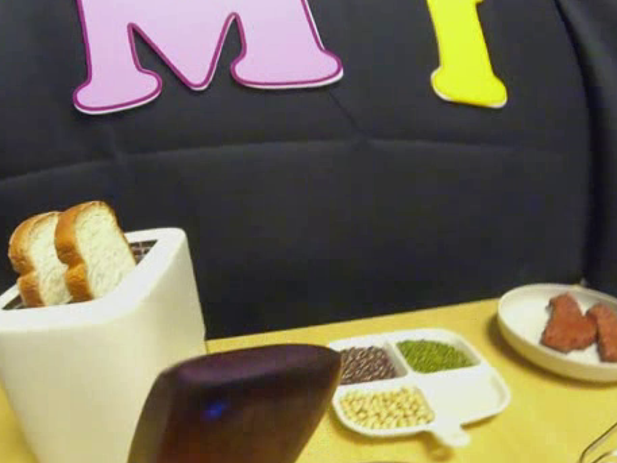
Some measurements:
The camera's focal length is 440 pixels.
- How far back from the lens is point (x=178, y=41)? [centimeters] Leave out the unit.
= 50.5
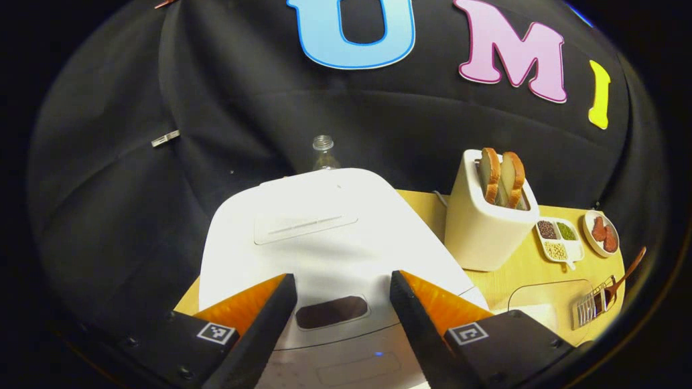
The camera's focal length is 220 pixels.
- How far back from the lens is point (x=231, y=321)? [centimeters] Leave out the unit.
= 8.1
